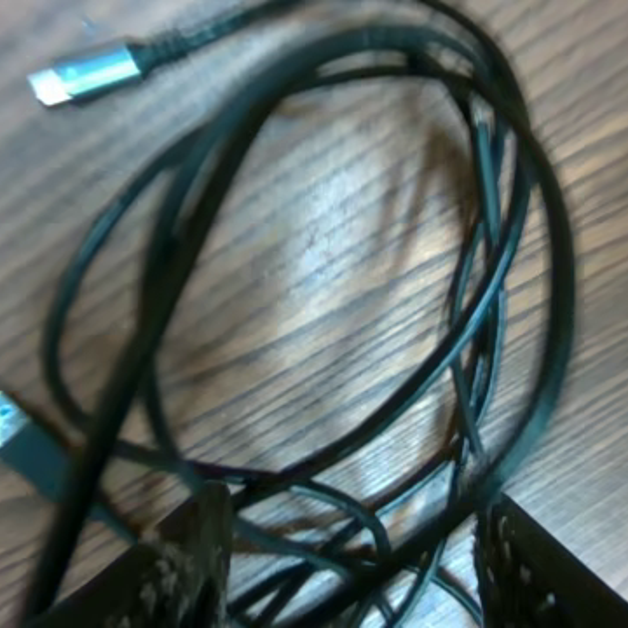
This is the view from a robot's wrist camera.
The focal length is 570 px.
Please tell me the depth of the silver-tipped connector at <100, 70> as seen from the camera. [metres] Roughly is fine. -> 0.16 metres.
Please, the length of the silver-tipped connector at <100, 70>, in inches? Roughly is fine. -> 1 inch.
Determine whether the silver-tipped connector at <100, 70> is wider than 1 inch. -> No.
